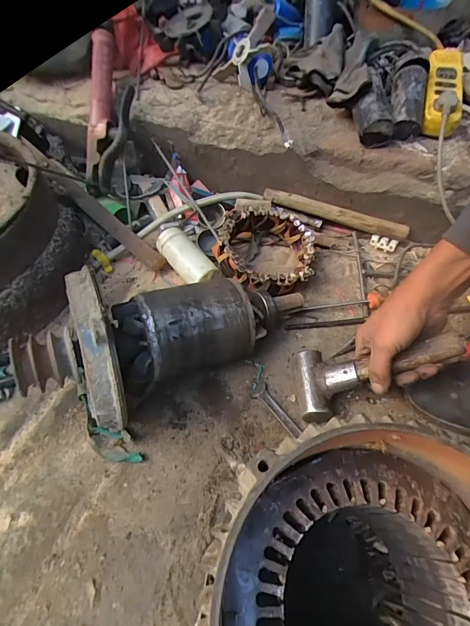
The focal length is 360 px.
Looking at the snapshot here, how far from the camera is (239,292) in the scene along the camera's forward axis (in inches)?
17.99

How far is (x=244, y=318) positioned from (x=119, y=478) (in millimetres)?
245

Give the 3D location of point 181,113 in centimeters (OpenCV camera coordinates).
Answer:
(-10.1, -37.8, 67.6)

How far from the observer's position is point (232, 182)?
2.282ft

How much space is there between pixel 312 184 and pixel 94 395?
506 millimetres

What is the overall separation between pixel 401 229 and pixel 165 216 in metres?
0.417

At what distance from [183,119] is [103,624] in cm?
74.4

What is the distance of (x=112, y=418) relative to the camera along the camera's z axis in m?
0.369

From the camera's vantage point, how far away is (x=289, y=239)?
2.112 feet

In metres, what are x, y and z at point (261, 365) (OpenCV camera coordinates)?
(0.038, 0.076, 0.520)

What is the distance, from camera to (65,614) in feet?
1.165

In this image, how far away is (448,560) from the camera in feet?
0.760

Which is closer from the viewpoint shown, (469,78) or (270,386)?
(270,386)

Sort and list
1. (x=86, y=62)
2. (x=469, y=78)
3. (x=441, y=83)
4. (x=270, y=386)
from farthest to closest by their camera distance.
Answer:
(x=86, y=62), (x=469, y=78), (x=441, y=83), (x=270, y=386)

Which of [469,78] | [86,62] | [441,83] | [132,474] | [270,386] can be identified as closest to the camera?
[132,474]

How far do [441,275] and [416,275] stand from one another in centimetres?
2.5

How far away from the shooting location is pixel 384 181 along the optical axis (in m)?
0.596

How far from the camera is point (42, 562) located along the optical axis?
0.382 meters

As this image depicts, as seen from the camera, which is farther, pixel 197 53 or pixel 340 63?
pixel 197 53

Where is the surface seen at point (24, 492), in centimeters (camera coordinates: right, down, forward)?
(-24.9, 21.1, 42.2)

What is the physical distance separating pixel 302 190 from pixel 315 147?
3.07 inches

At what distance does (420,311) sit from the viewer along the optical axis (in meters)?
0.395

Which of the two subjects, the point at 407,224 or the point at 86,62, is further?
the point at 86,62
